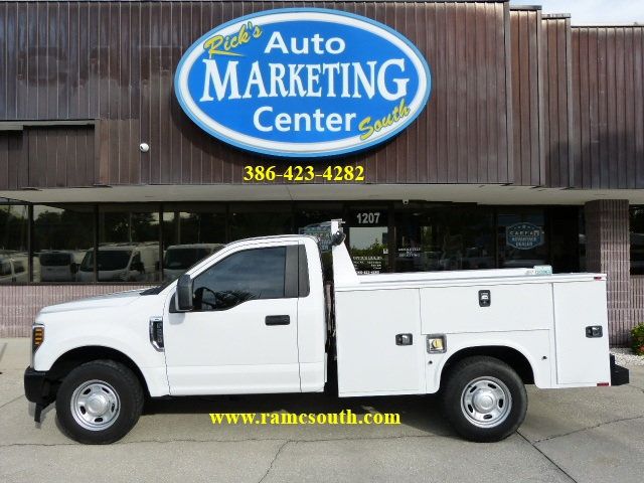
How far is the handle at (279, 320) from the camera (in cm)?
474.5
